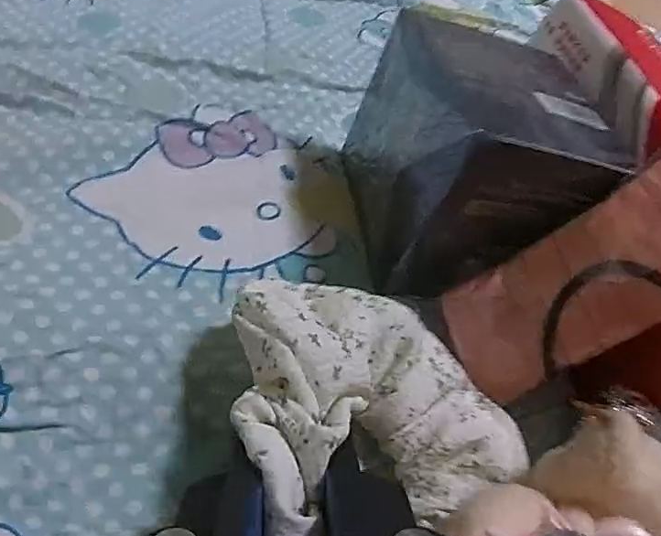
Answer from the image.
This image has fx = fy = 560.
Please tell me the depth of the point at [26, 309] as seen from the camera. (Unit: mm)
Estimated at 125 millimeters.
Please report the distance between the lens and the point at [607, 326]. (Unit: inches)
6 inches from the camera.
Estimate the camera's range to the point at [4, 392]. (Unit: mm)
It's about 111 millimeters away.
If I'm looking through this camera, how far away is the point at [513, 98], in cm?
The depth is 16 centimeters.
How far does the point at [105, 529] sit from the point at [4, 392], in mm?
Approximately 39 millimeters.
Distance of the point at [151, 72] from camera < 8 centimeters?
no
